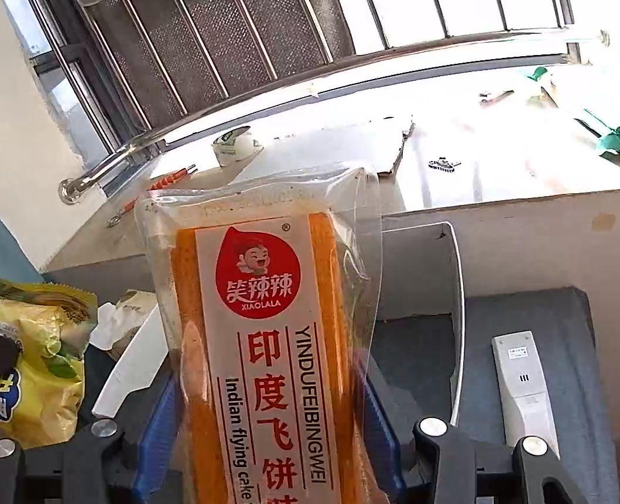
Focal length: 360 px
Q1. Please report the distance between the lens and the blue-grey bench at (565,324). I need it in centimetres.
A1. 30.6

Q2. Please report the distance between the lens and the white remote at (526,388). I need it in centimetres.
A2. 25.4

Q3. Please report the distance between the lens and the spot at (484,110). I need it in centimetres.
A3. 49.6

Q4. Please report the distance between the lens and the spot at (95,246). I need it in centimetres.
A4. 58.6

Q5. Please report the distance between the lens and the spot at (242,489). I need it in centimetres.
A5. 8.8

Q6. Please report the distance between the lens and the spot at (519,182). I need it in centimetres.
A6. 32.2

